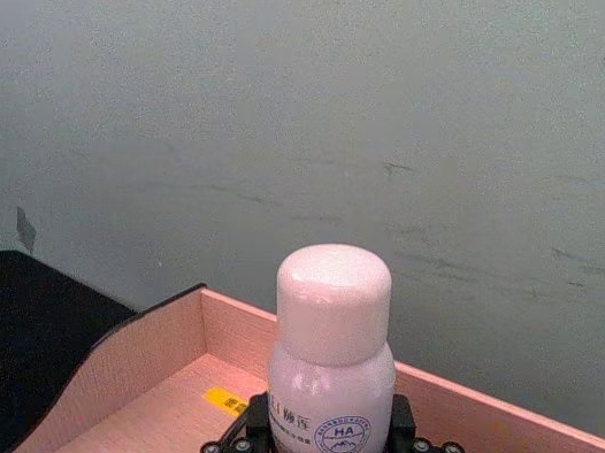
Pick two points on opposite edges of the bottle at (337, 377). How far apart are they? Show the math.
Actual span ≈ 3.7 cm
Edge pixels: (268, 377), (393, 377)
Span in pixels = 393 − 268 = 125 px
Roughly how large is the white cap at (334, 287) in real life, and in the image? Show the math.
Actual span ≈ 3.4 cm
Edge pixels: (334, 244), (334, 365)
Span in pixels = 365 − 244 = 121 px
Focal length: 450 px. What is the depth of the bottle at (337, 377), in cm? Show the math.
Distance = focal length × actual span / span in pixels = 450 × 3.7 / 125 = 13.3 cm
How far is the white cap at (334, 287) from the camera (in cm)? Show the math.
Distance = focal length × actual span / span in pixels = 450 × 3.4 / 121 = 12.6 cm
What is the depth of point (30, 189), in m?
0.633
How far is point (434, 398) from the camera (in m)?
0.232
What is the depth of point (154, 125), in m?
0.422
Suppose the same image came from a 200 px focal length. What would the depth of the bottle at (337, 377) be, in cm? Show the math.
Distance = focal length × actual span / span in pixels = 200 × 3.7 / 125 = 5.9 cm
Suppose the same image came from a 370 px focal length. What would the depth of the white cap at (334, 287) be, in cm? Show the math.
Distance = focal length × actual span / span in pixels = 370 × 3.4 / 121 = 10.4 cm
